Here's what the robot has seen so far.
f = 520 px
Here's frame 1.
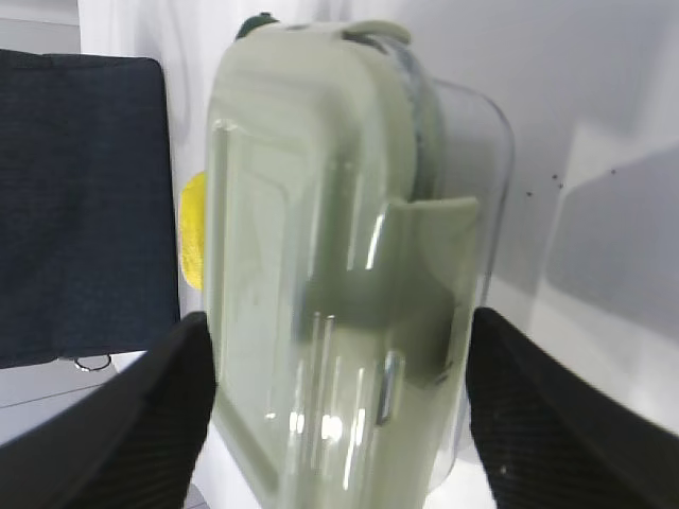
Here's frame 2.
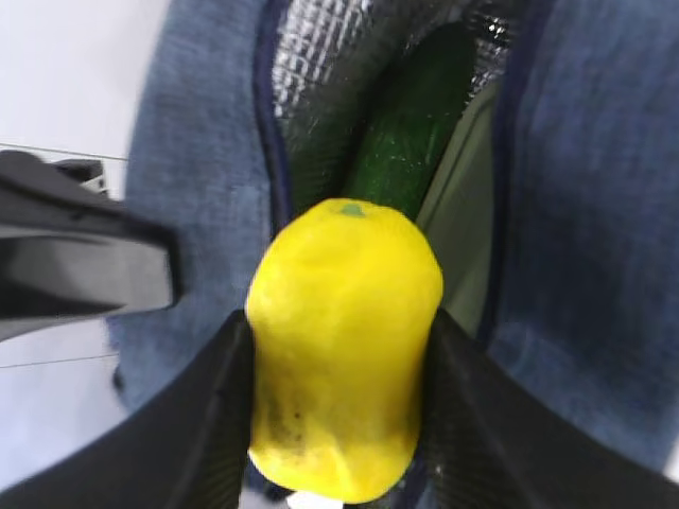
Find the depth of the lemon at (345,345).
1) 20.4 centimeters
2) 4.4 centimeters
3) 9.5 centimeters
3)
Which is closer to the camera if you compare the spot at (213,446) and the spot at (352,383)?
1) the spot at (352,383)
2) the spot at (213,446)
2)
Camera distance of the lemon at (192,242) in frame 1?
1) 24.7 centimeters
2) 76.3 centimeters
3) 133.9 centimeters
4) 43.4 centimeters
1)
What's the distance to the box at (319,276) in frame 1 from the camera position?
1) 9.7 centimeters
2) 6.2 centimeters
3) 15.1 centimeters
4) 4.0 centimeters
1)
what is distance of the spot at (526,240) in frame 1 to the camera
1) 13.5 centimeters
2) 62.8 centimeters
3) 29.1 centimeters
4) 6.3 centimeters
1)
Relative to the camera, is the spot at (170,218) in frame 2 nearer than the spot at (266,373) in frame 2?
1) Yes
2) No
2)
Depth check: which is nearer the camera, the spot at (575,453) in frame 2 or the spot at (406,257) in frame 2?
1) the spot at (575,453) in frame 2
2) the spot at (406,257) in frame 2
1)
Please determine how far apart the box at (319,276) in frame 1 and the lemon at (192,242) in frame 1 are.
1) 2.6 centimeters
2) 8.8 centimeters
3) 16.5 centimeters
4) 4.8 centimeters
3)
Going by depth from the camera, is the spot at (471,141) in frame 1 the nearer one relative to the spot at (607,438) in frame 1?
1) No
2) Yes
1)
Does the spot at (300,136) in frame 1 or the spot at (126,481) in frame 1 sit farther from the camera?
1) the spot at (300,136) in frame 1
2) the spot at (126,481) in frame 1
1)
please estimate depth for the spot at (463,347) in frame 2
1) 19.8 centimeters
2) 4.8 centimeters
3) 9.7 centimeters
3)
